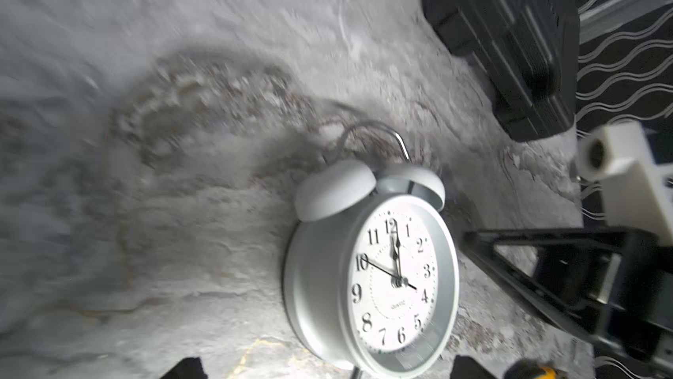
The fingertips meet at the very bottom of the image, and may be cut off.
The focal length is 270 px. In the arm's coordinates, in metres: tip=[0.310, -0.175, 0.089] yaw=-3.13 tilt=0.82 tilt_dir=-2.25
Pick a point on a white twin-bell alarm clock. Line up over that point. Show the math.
White twin-bell alarm clock: at (370, 274)
Going straight down, the gripper lands at: (257, 329)
Gap right in the image: about 0.051 m
Gap up in the image: about 0.030 m
Image right, in the arm's axes = (cos(yaw), sin(yaw)) = (cos(-3.13), sin(-3.13)) = (-1.000, -0.012)
Image up, in the arm's axes = (-sin(yaw), cos(yaw)) = (0.012, -1.000)
Move = gap right * image right + gap up * image up = 0.051 * (-1.000, -0.012) + 0.030 * (0.012, -1.000) = (-0.051, -0.031) m
New position = tip + move = (0.310, -0.175) + (-0.051, -0.031) = (0.259, -0.206) m
Length of the move = sqrt((-0.051)^2 + (-0.031)^2) = 0.060 m
Already lined up (within 0.02 m)? 0.060 >= 0.02, so no
